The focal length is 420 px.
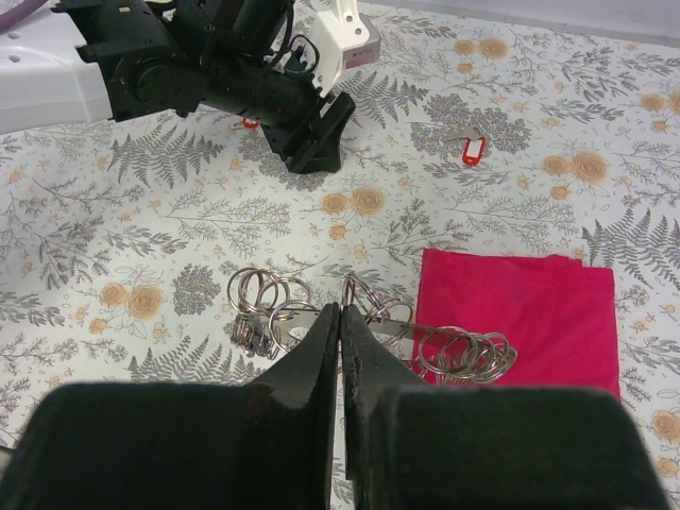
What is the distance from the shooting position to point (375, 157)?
0.535 metres

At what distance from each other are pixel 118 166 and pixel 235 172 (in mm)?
160

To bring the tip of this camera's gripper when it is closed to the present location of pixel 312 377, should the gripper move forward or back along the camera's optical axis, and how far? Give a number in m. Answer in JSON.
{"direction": "back", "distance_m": 0.067}

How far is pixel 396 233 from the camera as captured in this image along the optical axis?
1.630 feet

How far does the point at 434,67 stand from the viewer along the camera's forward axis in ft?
1.912

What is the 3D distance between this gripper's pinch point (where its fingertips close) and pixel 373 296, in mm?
316

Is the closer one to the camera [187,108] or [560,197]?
[187,108]

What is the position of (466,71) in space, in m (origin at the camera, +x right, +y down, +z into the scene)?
(0.172, -0.263, 0.578)

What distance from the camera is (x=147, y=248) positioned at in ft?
1.653

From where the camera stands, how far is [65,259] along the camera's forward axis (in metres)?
0.503

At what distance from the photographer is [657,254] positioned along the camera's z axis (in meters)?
0.474

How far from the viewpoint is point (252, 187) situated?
527 millimetres

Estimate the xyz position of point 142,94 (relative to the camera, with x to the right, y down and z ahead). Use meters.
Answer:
(-0.146, -0.120, 0.299)

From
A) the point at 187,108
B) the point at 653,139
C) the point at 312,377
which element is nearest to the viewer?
the point at 312,377

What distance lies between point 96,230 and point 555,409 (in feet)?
1.919

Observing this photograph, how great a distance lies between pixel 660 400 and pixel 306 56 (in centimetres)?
50.0

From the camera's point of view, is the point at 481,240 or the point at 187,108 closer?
the point at 187,108

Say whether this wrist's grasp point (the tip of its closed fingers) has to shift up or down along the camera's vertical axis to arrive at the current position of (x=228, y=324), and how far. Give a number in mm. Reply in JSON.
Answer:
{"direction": "down", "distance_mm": 54}

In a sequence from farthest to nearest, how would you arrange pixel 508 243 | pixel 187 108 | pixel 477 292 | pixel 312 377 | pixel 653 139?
pixel 653 139
pixel 508 243
pixel 477 292
pixel 187 108
pixel 312 377

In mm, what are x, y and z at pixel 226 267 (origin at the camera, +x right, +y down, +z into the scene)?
(-138, 9, 490)

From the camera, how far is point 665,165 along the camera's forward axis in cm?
51.5

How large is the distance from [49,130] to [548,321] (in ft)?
2.252

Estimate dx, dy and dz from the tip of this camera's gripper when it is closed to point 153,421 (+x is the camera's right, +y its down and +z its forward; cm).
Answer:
(-1.4, -0.6, -11.7)

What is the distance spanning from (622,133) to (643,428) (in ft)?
1.182

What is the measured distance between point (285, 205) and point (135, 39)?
10.15 inches

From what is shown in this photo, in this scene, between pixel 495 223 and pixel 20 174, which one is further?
pixel 20 174

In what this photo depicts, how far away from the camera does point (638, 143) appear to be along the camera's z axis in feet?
1.728
